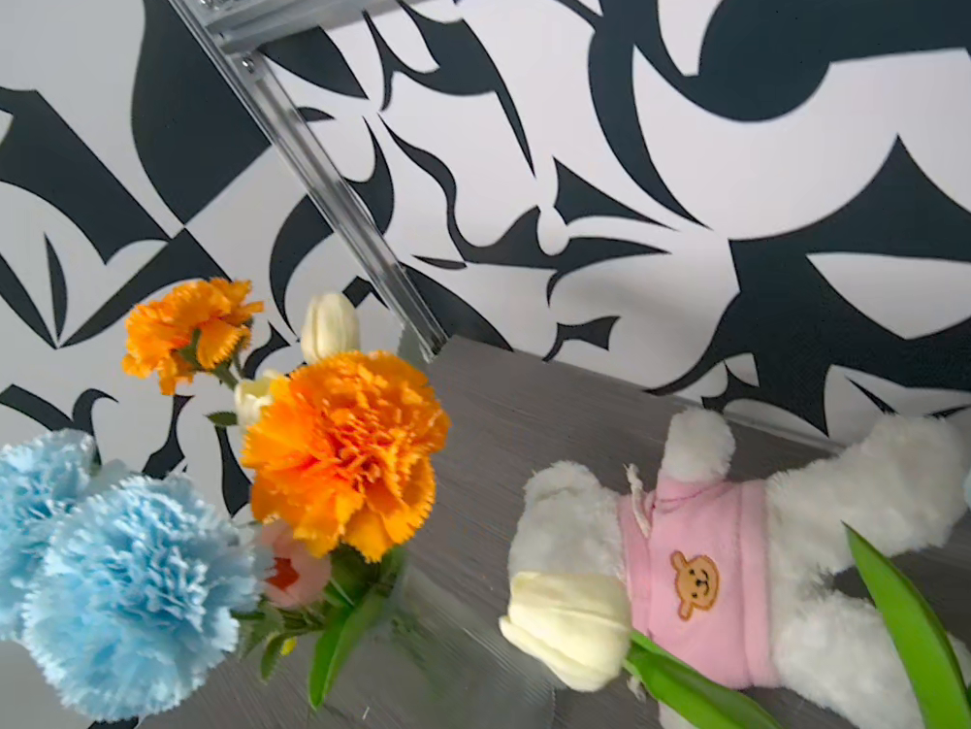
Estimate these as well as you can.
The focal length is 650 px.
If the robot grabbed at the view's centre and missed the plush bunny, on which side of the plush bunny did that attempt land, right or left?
left
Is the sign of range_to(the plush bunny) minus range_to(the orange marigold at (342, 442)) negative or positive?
positive
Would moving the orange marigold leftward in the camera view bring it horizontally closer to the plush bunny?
no
